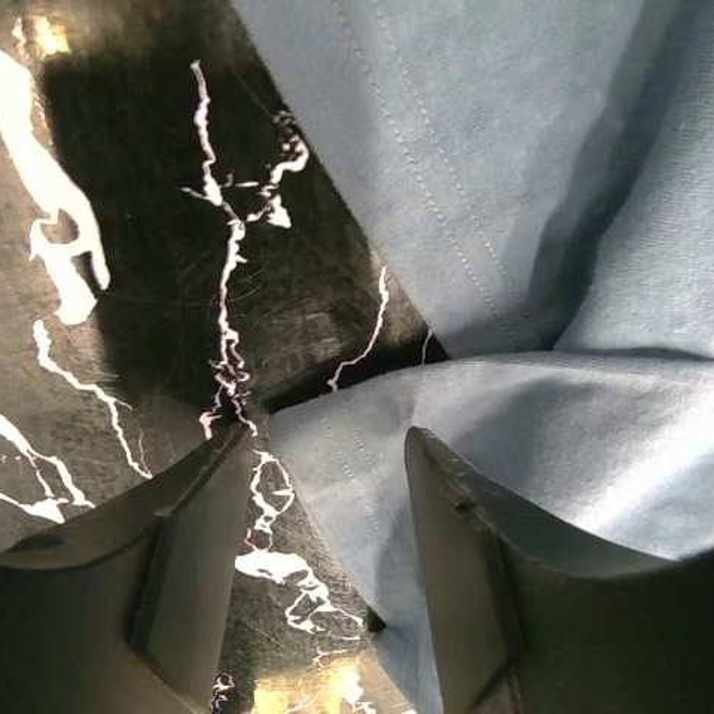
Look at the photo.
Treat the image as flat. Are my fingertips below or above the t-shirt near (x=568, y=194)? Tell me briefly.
In the image, the fingertips are below the t-shirt near (x=568, y=194).

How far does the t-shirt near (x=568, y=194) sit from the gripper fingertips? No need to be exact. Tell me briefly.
The gap between the jaw tips and the t-shirt near (x=568, y=194) is about 81 mm.

